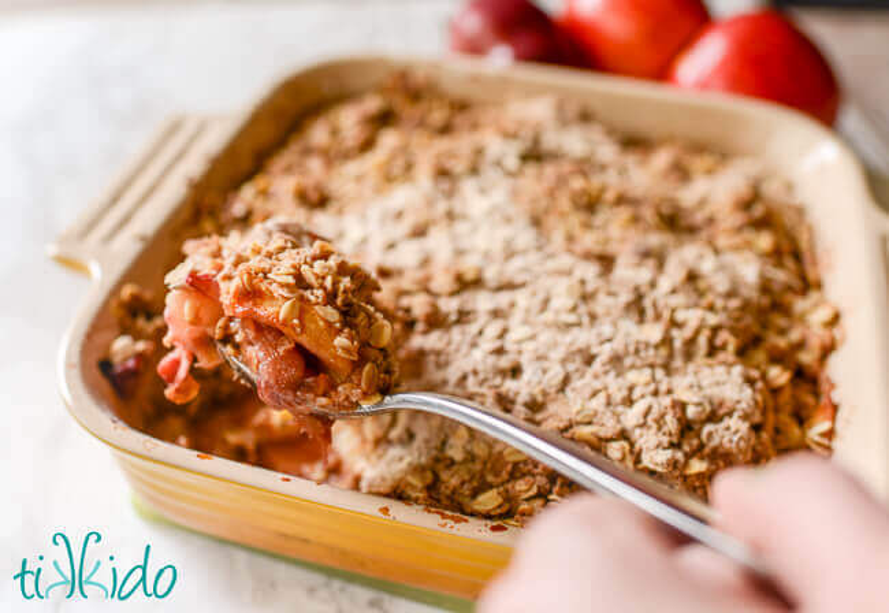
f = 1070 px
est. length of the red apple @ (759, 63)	2.5 inches
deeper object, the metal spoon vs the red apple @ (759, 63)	The red apple
